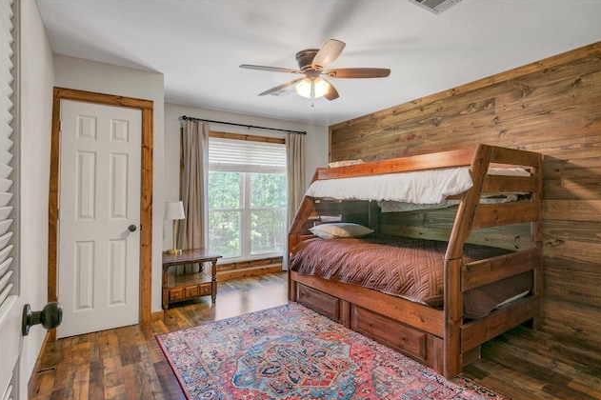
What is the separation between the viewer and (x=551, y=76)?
9.00ft

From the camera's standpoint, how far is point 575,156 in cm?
262

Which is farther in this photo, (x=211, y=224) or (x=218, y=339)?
(x=211, y=224)

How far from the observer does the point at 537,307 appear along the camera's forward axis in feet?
8.98

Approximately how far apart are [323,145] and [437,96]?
82.3 inches

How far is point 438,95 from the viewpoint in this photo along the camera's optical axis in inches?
144

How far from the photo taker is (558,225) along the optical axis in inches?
107

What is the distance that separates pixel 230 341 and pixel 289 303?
1006mm

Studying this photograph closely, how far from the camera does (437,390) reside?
1.95 meters

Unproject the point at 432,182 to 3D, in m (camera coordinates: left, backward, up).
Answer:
(-0.95, -2.33, 0.13)

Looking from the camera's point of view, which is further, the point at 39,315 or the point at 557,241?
the point at 557,241

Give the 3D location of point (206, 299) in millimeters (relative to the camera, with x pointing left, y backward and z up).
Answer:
(1074, -3685, -1134)

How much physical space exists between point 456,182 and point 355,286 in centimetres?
118

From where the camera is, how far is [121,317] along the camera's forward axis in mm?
2925

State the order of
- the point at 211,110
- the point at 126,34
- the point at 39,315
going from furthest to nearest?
the point at 211,110 > the point at 126,34 > the point at 39,315

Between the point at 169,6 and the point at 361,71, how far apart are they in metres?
1.34

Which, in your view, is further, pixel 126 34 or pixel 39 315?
pixel 126 34

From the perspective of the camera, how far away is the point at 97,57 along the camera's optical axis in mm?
2738

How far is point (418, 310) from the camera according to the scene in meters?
2.24

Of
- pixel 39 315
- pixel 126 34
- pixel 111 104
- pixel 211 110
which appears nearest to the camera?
pixel 39 315

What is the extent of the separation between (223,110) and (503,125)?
10.9 feet

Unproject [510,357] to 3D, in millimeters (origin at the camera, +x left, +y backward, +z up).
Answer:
(-1529, -2368, -1151)

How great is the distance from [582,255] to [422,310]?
149 cm
